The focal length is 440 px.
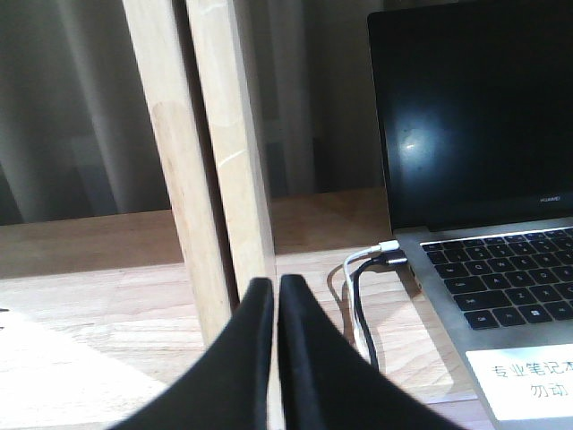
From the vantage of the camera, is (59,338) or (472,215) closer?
(59,338)

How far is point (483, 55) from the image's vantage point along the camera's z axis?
424mm

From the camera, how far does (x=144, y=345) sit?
1.119ft

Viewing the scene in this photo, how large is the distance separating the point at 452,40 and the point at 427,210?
0.16m

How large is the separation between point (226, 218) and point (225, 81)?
69 millimetres

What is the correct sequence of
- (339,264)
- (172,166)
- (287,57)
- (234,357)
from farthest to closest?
(287,57) > (339,264) > (172,166) > (234,357)

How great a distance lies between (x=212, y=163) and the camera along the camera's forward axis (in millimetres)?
221

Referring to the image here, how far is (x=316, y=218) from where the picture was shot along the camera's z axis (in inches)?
19.61

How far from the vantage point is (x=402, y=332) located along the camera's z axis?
0.32 m

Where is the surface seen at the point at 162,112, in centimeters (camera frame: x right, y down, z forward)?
(-5.0, -3.7, 19.8)

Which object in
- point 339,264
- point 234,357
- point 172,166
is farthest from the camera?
point 339,264

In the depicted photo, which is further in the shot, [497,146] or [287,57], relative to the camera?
[287,57]

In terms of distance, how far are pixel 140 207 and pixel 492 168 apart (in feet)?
1.48

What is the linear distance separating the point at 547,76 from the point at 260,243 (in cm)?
35.4

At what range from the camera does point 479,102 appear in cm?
42.6

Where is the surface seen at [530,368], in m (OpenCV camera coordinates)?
(0.154, 0.105, 0.271)

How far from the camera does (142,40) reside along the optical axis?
0.19 m

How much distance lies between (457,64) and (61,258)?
451 millimetres

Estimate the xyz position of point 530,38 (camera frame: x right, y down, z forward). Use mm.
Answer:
(240, -148, 422)

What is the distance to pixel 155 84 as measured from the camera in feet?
0.63

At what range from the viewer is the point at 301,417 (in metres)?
0.06

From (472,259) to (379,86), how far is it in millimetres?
180

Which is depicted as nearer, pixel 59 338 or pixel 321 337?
pixel 321 337
